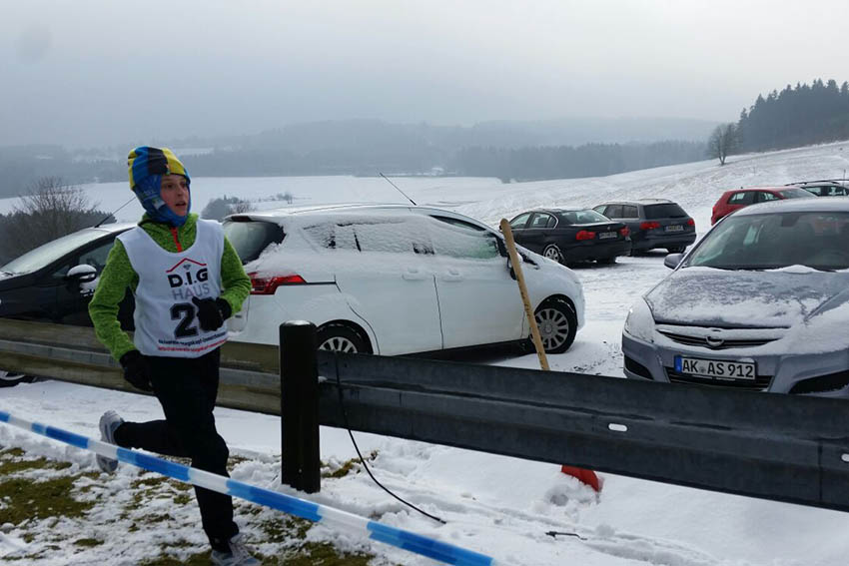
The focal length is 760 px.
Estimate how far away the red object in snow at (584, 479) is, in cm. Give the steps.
Opposite edges: (562, 465), (601, 488)
Actual size ≈ 27.1 cm
Apparent size = sqrt((601 - 562)^2 + (488 - 465)^2) = 45 px
Distance from the camera = focal length * actual size / apparent size = 760 * 27.1 / 45 = 457.7 cm
